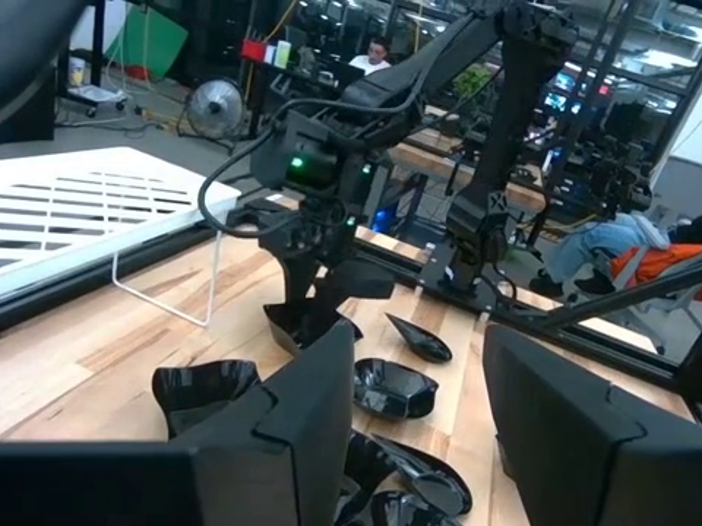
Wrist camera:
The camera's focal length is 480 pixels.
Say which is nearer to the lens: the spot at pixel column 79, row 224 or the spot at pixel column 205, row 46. spot at pixel column 79, row 224
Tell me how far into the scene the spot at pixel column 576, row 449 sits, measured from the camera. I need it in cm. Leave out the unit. 6.4
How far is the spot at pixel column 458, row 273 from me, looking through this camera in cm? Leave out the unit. 73.1
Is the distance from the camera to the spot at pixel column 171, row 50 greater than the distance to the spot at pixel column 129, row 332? Yes
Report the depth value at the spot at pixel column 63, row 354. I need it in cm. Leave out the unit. 43.6
